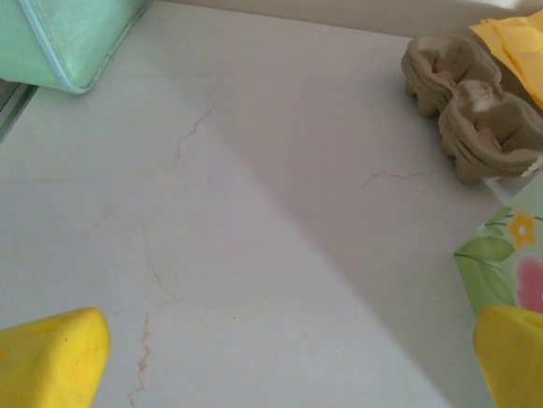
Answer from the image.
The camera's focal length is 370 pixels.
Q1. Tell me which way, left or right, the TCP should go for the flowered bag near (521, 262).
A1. right

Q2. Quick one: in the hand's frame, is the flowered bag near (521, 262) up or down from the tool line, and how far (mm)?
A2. down 105

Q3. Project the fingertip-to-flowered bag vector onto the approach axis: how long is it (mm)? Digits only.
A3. 167

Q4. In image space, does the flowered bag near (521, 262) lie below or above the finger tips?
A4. above

